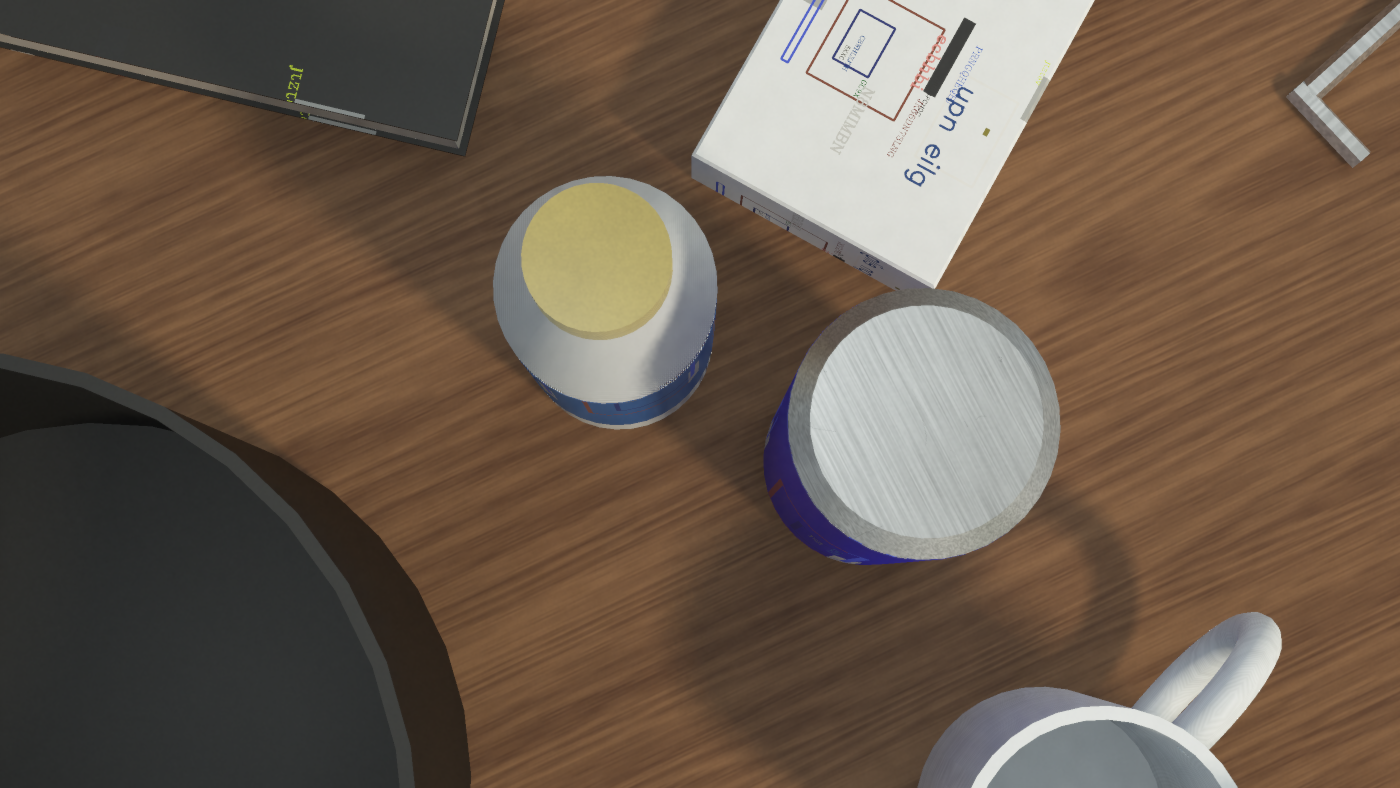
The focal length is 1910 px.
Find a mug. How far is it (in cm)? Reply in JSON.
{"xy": [1113, 741], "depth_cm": 49.0}
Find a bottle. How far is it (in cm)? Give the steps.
Pixel: (609, 300)
Edges: (494, 302), (716, 302)
Span in pixels = 716 − 494 = 222 px
Real span ≈ 4.8 cm
Distance from the camera = focal length × real span / span in pixels = 1910 × 4.8 / 222 = 41.3 cm
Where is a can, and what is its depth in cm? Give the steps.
Pixel: (912, 431)
Edges: (899, 290), (921, 560)
Span in pixels = √((921 − 899)² + (560 − 290)²) = 271 px
Real span ≈ 5.2 cm
Distance from the camera = focal length × real span / span in pixels = 1910 × 5.2 / 271 = 36.6 cm
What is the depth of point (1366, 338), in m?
0.504
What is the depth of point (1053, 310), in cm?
50.5
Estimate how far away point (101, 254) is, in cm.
50.5
